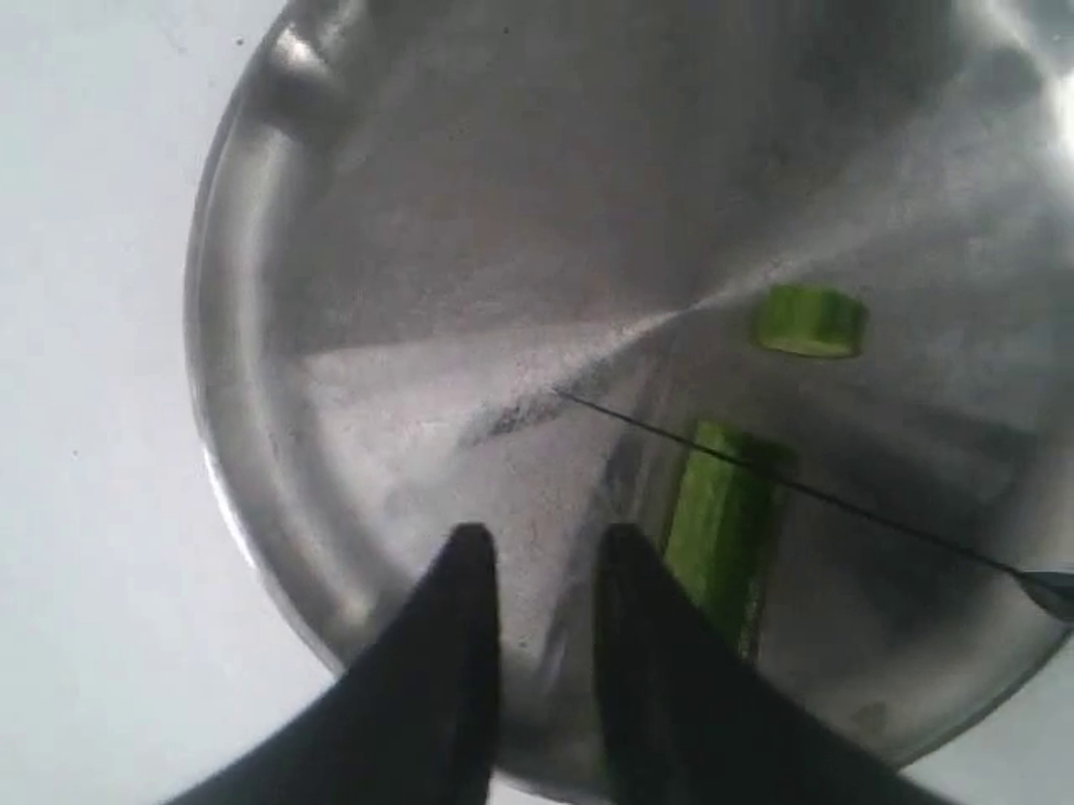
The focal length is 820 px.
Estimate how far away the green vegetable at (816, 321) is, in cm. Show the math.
Physical size ≈ 2.9 cm
Edges: (758, 310), (863, 331)
Apparent size = √((863 - 758)² + (331 - 310)²) = 107 px
Distance from the camera = focal length · physical size / apparent size = 820 · 2.9 / 107 = 22.2 cm
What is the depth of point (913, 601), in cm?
22.7
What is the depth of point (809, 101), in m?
0.234
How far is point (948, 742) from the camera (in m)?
0.227
